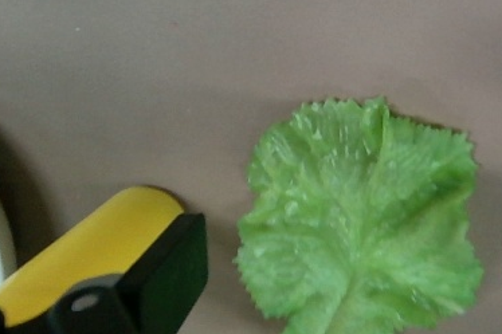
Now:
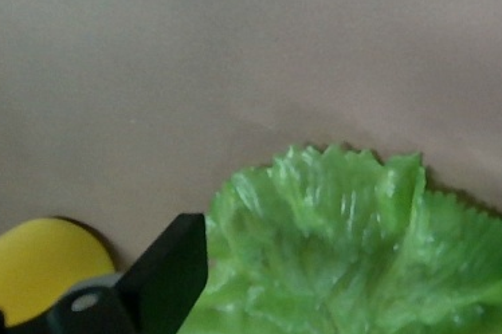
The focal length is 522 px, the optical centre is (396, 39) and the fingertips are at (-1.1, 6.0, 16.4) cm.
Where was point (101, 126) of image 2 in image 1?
[166, 117]
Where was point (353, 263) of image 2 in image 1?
[352, 172]
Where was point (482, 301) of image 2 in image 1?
[435, 181]
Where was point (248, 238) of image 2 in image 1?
[282, 169]
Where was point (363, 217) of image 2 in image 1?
[354, 142]
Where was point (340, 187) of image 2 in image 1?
[337, 124]
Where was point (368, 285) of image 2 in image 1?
[363, 183]
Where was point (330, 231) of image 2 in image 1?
[335, 153]
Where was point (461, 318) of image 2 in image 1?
[423, 193]
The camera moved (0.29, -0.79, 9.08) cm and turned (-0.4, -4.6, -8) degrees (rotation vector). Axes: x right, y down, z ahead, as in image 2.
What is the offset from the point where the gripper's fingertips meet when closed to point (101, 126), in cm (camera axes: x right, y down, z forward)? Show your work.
Match in image 1: (166, 117)
Lens distortion: small
Corrected for the turn = (166, 117) rotated by (0.4, 4.6, 8) degrees = (207, 82)
Shift in x = 207 - 101 = 106 px
Pixels from centre = 207 - 396 = -189 px
Depth = (focal length × move right - pixels from centre × move ahead) / shift = (522 × 0.29 - (-189) × 9.08) / 106 = (151.38 - (-1716.12)) / 106 = 1867.5 / 106 = 17.6 cm
Right of the camera ≈ -10.1 cm
Down from the camera ≈ 3.0 cm
Offset = (right, down, depth) - fingertips = (-10.1, 3.0, 17.6) - (-1.1, 6.0, 16.4) = (-9.0, -3.0, 1.2) cm
Between the fingers? no
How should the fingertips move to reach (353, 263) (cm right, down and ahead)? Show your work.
Match in image 1: (352, 172)
Lens distortion: small
Corrected for the turn = (352, 172) rotated by (0.4, 4.6, 8) degrees = (376, 163)
Shift in y = 163 - 263 = -100 px
Pixels from centre = 163 - 39 = 124 px
Depth = (focal length × move down - pixels from centre × move ahead) / shift = (522 × (-0.79) - 124 × 9.08) / (-100) = (-412.38 - 1125.92) / (-100) = -1538.3 / (-100) = 15.4 cm
Right of the camera = (x - centre x) × depth / focal length = (353 - 396) × 15.4 / 522 = -1.3 cm
Down from the camera = (y - centre y) × depth / focal length = (263 - 39) × 15.4 / 522 = 6.6 cm
Offset = (right, down, depth) - fingertips = (-1.3, 6.6, 15.4) - (-1.1, 6.0, 16.4) = (-0.2, 0.6, -1.0) cm
Between the fingers? yes
